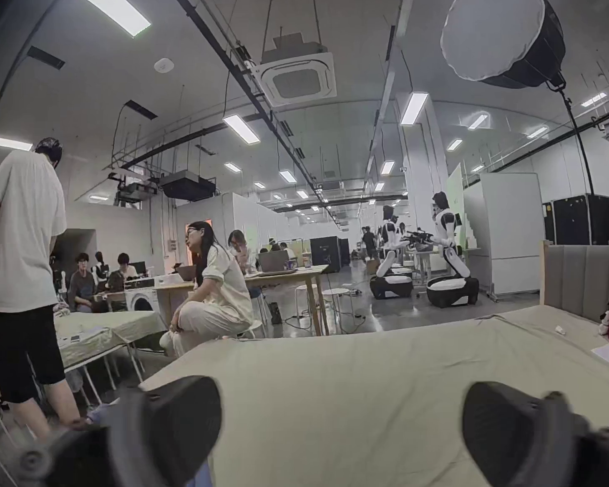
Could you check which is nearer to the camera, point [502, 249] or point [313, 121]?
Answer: Point [502, 249]
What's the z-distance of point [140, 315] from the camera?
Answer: About 1.65 m
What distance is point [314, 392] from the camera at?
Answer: About 0.62 m
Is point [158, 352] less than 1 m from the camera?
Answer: No
